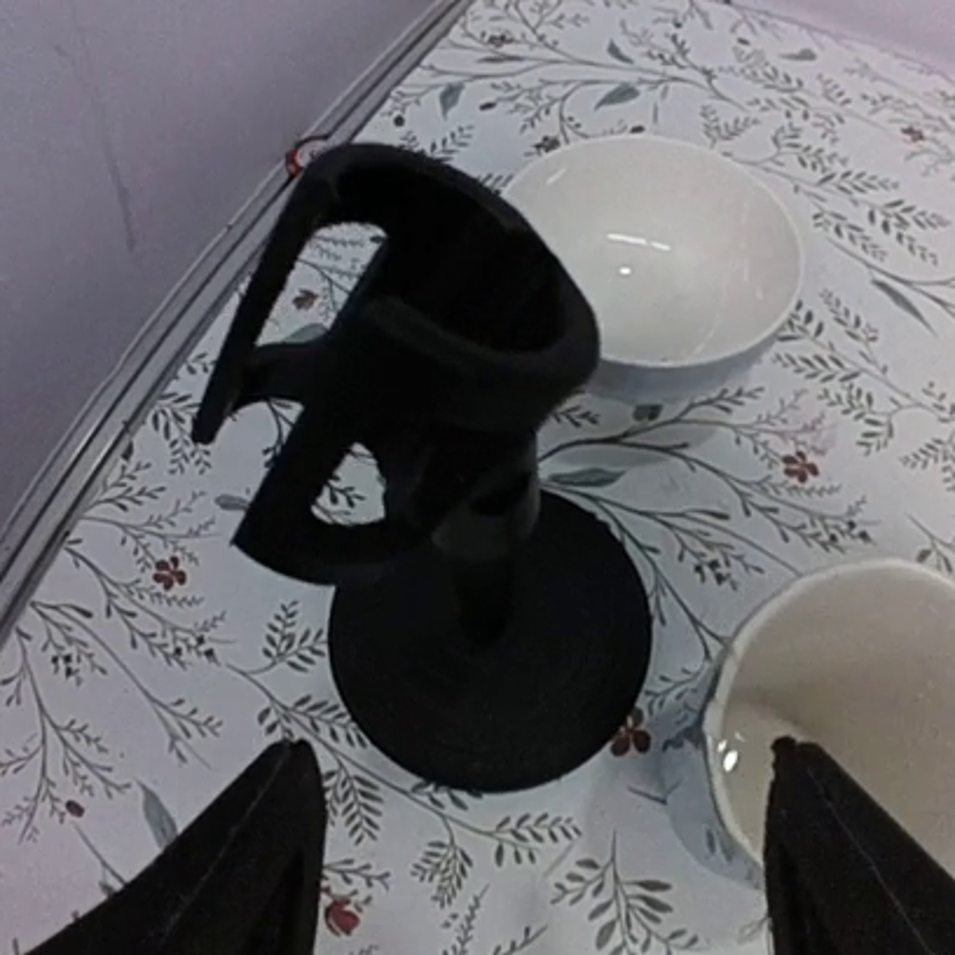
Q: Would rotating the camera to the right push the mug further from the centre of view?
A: No.
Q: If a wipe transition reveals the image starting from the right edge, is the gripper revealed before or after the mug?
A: After.
